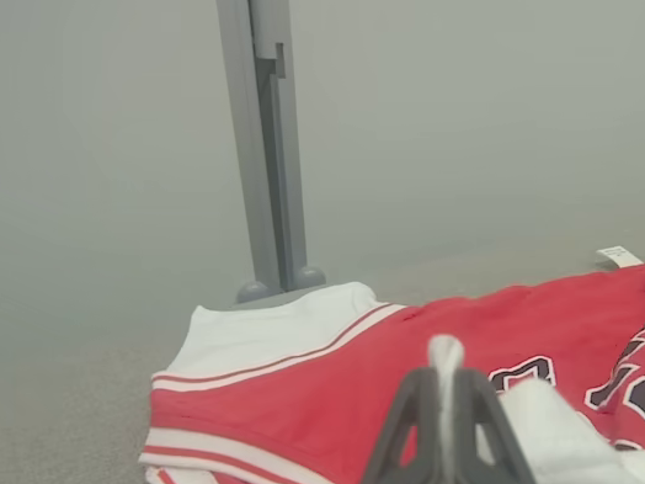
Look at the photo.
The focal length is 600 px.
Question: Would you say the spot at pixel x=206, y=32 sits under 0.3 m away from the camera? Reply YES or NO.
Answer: NO

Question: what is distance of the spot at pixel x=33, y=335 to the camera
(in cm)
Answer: Estimated at 69.1 cm.

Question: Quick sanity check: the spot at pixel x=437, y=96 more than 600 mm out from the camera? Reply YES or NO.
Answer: YES

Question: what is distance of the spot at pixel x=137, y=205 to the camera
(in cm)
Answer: Roughly 68.7 cm.

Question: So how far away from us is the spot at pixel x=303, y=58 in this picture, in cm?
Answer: 70.5 cm, roughly.

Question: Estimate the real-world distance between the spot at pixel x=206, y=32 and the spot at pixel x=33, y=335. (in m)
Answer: Somewhere around 0.355 m.

